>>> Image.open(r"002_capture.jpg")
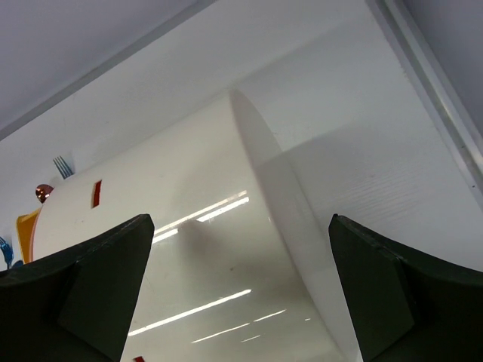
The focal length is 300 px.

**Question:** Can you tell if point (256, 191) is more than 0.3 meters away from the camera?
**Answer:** nope

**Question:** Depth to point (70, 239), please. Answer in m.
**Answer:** 0.19

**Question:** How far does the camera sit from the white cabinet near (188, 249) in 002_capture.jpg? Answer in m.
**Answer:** 0.16

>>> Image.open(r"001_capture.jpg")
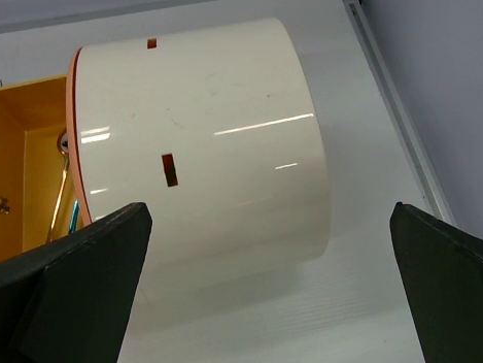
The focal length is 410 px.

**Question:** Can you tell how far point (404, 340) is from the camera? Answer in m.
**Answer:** 0.44

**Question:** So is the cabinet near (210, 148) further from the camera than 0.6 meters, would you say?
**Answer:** nope

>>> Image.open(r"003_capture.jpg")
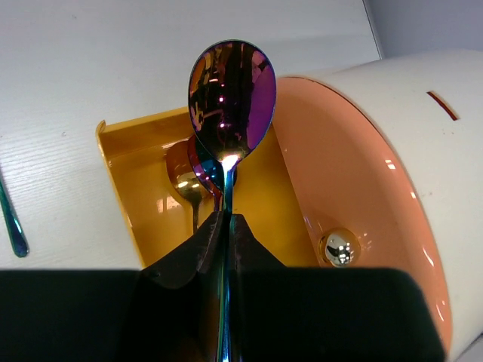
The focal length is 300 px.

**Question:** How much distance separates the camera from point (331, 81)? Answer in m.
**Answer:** 0.16

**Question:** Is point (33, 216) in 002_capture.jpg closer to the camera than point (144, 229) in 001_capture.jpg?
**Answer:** nope

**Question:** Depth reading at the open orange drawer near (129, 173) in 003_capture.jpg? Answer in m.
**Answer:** 0.23

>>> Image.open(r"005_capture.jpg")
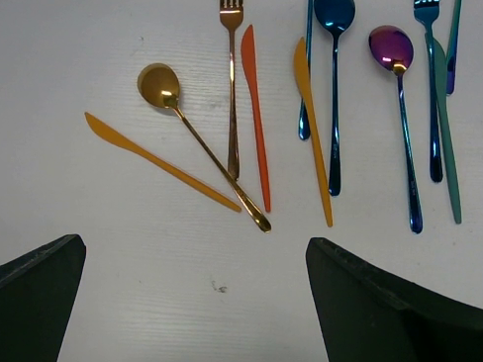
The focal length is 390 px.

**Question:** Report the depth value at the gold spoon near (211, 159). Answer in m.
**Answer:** 0.39

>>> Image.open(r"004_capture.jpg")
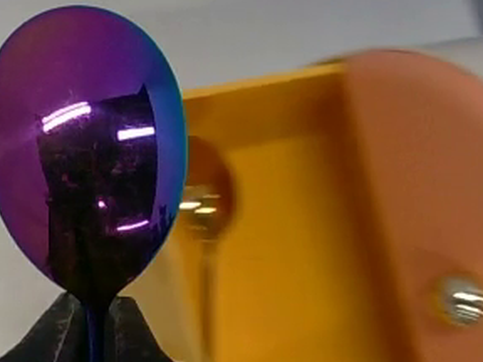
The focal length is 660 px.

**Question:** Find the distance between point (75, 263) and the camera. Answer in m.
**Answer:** 0.12

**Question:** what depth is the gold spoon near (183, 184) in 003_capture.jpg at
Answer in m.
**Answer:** 0.23

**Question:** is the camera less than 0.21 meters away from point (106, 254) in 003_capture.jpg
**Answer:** nope

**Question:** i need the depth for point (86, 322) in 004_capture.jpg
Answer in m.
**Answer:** 0.13

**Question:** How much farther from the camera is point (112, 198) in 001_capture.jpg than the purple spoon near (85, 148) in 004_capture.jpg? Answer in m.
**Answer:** 0.15

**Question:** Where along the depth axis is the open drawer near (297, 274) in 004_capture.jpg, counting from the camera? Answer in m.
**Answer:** 0.33

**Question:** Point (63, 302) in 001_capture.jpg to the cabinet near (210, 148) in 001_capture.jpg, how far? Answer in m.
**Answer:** 0.19

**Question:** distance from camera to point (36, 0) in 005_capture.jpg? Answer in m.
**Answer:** 0.39

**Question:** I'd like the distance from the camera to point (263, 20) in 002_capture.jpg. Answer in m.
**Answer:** 0.43

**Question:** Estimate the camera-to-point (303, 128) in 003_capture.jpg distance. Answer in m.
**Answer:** 0.17

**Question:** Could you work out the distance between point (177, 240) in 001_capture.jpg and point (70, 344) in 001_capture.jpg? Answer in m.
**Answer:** 0.19

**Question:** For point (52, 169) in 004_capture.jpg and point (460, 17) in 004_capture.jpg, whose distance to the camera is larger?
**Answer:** point (460, 17) in 004_capture.jpg

